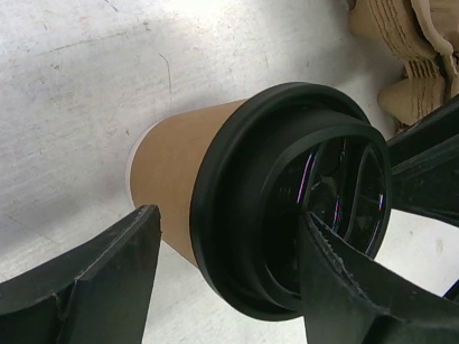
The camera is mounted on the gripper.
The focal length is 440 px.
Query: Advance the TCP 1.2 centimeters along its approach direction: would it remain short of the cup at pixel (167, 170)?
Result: yes
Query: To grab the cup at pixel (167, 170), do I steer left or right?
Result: left
